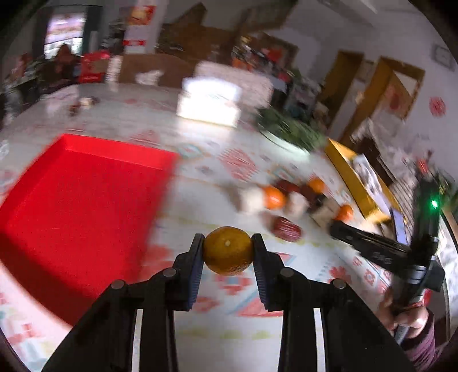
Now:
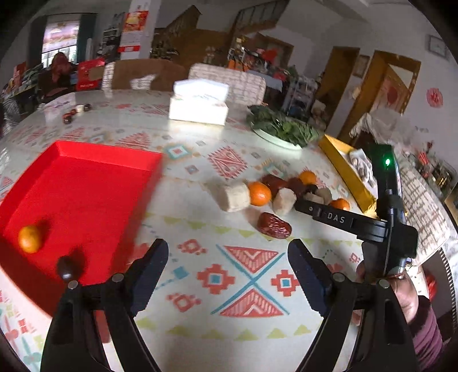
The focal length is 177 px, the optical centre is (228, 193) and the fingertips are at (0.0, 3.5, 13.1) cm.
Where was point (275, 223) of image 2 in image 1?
[288, 227]
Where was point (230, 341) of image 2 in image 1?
[248, 340]
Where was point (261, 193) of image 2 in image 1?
[275, 198]
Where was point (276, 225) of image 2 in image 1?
[290, 229]
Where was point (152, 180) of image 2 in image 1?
[165, 180]
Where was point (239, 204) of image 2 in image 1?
[254, 208]
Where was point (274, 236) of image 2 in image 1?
[287, 240]
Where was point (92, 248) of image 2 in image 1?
[105, 248]
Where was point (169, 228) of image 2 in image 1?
[184, 229]
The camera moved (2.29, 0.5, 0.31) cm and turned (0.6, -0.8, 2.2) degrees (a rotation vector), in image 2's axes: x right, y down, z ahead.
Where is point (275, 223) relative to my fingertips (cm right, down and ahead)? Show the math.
Same point in image 1: (288, 227)
Lens distortion: too large to triangulate
Estimated depth: about 19.9 cm
Right of the camera: about 5.4 cm
Down from the camera: about 3.6 cm
From the fingertips = (right, down, depth) - fingertips = (5.4, 3.6, 19.9) - (0.0, 3.5, 13.1) = (5.4, 0.1, 6.8) cm
Would the fingertips close on that exact spot? no
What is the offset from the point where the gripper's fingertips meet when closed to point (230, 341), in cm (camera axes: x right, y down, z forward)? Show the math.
Same point in image 1: (248, 340)
Lens distortion: too large to triangulate
Estimated depth: about 11.6 cm
Right of the camera: about 0.1 cm
Down from the camera: about 13.2 cm
From the fingertips = (right, down, depth) - fingertips = (0.1, 13.2, 11.6) - (0.0, 3.5, 13.1) = (0.1, 9.7, -1.5) cm
Would the fingertips close on that exact spot? no
